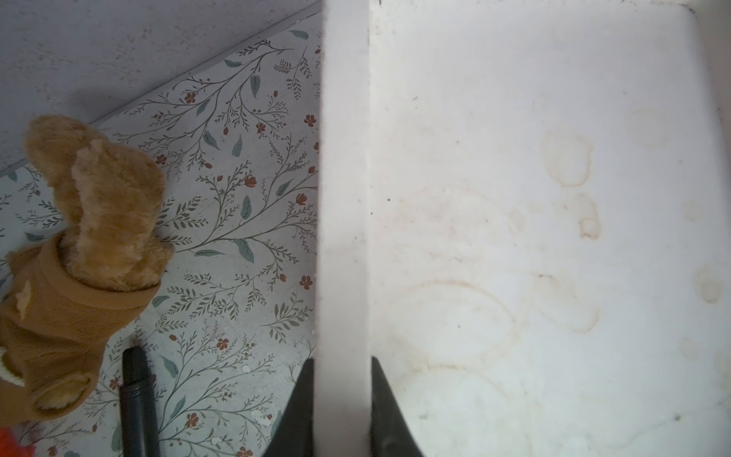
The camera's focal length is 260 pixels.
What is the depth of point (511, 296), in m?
0.11
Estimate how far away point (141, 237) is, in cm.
25.3
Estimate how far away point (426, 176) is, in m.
0.11
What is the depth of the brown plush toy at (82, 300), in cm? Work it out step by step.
Real size ≈ 23.8 cm
Opposite edges: (65, 414), (107, 139)
Size in pixels = √((107 - 65)² + (414 - 139)²) = 278 px
Distance from the camera = focal length · real size / size in pixels = 260 · 23.8 / 278 = 22.3 cm
